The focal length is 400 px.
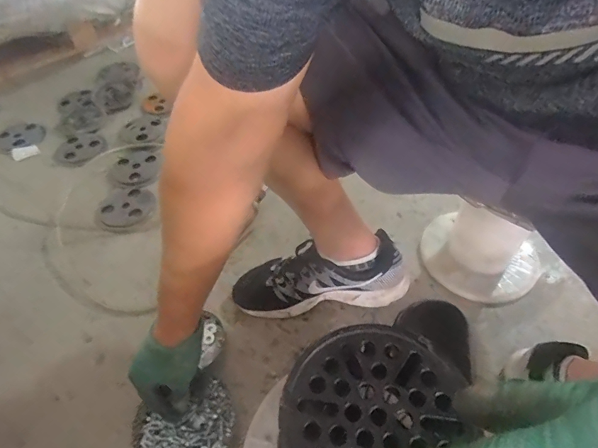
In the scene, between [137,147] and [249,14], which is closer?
[249,14]

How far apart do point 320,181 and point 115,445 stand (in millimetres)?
458

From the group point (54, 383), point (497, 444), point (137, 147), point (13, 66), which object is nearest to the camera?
point (497, 444)

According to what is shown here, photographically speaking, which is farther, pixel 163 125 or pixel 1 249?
pixel 163 125

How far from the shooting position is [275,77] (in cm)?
29.6

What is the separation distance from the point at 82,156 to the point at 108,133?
0.093 metres

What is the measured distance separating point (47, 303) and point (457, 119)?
693mm

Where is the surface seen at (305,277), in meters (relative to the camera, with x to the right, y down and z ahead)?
(0.009, 0.083, 0.620)

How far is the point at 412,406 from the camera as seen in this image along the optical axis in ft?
0.921

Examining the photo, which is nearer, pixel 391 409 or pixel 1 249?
pixel 391 409

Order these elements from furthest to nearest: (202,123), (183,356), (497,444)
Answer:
(183,356) → (202,123) → (497,444)

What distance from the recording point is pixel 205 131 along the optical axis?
0.342 m

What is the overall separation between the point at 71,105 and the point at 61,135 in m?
0.113

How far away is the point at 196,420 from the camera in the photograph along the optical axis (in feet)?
1.827

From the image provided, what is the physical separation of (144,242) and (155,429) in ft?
1.059

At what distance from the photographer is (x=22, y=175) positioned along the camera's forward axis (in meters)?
0.949

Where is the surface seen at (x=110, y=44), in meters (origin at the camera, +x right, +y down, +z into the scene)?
(-0.631, -0.600, 1.331)

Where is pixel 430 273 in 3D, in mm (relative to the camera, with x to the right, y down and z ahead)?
(234, 89, 708)

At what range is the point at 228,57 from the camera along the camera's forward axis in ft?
0.932

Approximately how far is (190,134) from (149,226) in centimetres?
53.2

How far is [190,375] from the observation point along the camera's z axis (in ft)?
1.623

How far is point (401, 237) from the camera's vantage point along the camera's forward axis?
795 millimetres

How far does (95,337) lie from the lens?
0.656 meters
